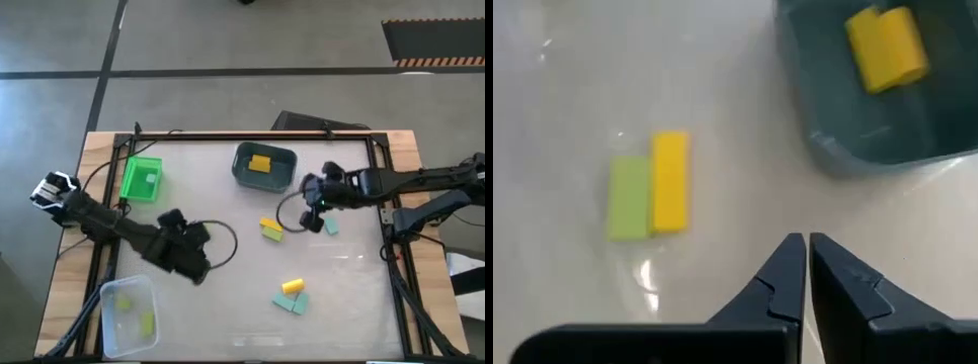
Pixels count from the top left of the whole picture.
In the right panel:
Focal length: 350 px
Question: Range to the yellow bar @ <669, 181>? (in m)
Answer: The depth is 0.268 m.

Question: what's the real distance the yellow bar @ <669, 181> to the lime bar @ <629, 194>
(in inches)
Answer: Just about 1.2 in.

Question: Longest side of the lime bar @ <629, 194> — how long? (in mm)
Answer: Around 63 mm, longest side.

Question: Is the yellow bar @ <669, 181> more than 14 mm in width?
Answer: yes

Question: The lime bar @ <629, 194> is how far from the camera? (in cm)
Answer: Depth: 26.2 cm.

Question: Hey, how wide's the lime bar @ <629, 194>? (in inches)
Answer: I'd put it at 1.2 in.

